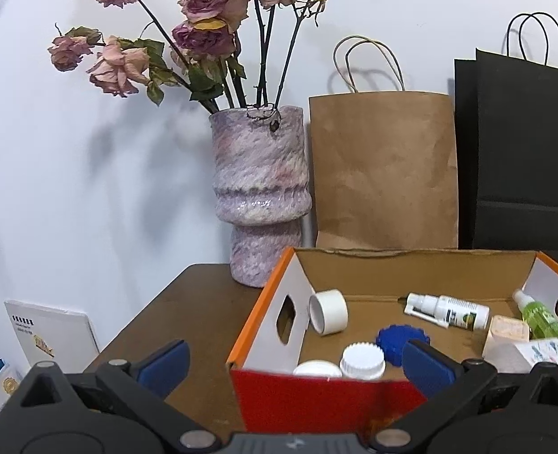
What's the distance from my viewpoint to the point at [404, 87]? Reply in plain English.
Depth: 17.9 inches.
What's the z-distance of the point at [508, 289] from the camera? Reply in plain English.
Roughly 14.0 inches.
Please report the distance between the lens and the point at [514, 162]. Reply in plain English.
Somewhere near 13.7 inches.
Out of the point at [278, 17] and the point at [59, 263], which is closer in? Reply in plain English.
The point at [278, 17] is nearer.
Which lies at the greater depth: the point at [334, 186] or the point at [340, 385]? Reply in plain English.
My answer is the point at [334, 186].
